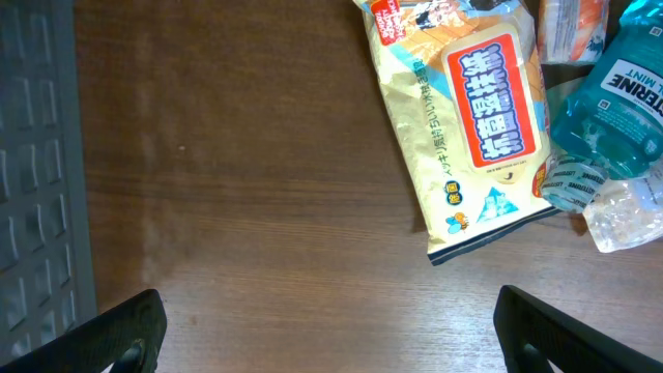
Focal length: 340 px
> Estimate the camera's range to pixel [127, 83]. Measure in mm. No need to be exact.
256 mm
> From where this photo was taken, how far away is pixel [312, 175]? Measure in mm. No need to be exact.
280 mm
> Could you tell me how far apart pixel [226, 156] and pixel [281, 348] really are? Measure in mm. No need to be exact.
187 mm
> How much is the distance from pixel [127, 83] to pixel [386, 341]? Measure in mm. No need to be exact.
316 mm
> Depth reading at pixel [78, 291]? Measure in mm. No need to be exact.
264 mm
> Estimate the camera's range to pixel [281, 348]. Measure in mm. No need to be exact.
318 mm
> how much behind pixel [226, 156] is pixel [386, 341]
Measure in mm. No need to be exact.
49 mm
